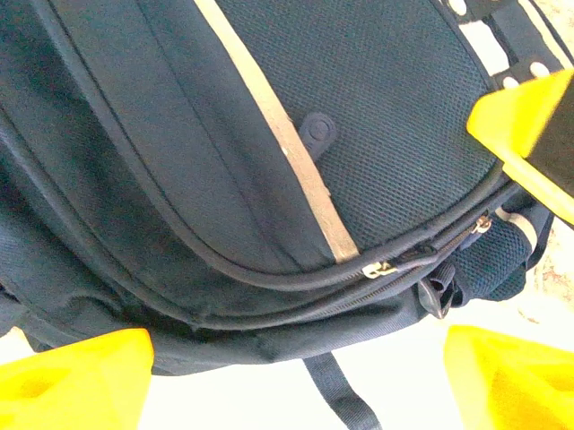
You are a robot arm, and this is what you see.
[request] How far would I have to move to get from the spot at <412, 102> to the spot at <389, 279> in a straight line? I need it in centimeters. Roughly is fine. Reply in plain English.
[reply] They're about 8 cm apart.
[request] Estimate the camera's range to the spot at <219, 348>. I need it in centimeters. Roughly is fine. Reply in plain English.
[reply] 15 cm from the camera.
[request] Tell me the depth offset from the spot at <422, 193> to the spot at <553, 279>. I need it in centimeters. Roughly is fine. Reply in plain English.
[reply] Roughly 23 cm.
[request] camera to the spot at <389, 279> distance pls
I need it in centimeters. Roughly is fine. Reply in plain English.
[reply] The spot at <389, 279> sits about 15 cm away.
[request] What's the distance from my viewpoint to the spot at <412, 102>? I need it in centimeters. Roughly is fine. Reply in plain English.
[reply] About 15 cm.
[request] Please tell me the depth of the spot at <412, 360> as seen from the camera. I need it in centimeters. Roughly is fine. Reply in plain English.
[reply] Estimated at 29 cm.
